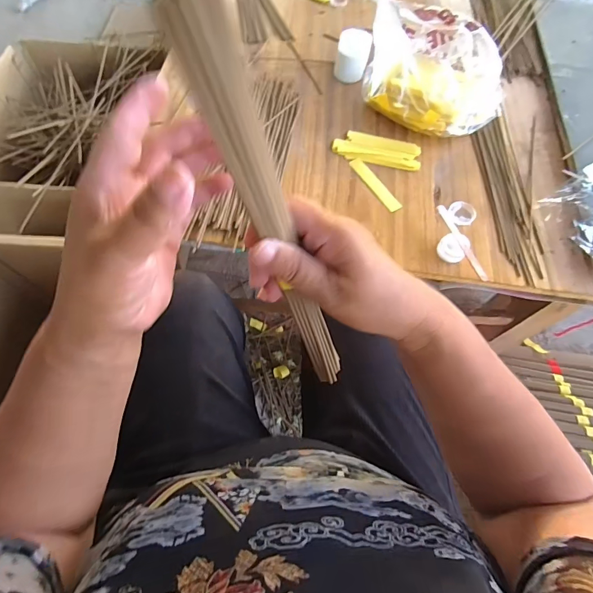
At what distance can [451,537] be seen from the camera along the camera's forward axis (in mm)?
242

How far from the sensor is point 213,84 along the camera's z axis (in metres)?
0.142

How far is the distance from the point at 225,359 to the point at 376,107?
0.478 m

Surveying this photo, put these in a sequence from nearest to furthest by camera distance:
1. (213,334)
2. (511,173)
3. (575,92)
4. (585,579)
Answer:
(585,579) < (213,334) < (511,173) < (575,92)

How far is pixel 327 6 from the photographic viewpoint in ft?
2.532

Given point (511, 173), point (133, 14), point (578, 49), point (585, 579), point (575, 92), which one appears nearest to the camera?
point (585, 579)

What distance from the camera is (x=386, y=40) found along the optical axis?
0.601m

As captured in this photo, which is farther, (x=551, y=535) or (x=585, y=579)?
(x=551, y=535)

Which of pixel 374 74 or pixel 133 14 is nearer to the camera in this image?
pixel 374 74

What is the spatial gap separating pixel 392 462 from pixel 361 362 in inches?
4.33

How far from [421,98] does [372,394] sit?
1.485 ft

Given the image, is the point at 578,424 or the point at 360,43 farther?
the point at 578,424

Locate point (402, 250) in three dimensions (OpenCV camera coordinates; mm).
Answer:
(145, -66, 524)

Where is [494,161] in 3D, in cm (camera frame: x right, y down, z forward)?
(31.5, -21.9, 60.5)

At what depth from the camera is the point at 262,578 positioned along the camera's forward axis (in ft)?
0.627

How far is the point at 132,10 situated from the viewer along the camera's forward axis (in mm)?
1385

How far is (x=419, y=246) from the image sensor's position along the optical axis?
1.744 feet

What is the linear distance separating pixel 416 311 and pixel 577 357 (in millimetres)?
937

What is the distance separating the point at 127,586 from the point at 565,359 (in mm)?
1028

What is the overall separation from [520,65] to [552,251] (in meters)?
0.415

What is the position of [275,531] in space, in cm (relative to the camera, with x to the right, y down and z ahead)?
(-1.4, 13.5, 22.4)

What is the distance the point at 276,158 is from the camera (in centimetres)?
57.3

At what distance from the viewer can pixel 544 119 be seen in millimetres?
649
